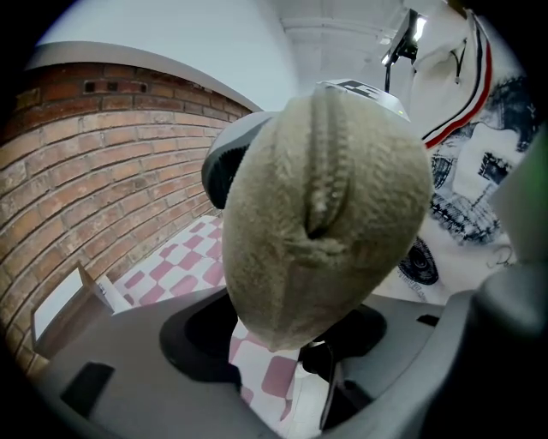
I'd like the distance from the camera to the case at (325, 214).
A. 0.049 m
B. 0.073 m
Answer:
A.
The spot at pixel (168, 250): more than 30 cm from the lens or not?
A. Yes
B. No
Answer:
A.
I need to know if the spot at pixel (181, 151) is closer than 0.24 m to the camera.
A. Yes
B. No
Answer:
B.
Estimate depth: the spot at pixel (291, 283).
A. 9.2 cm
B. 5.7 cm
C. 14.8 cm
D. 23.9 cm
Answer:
B.
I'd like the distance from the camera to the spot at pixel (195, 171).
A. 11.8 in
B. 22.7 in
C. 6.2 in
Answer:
B.
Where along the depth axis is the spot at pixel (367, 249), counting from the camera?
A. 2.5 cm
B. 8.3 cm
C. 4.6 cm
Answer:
C.
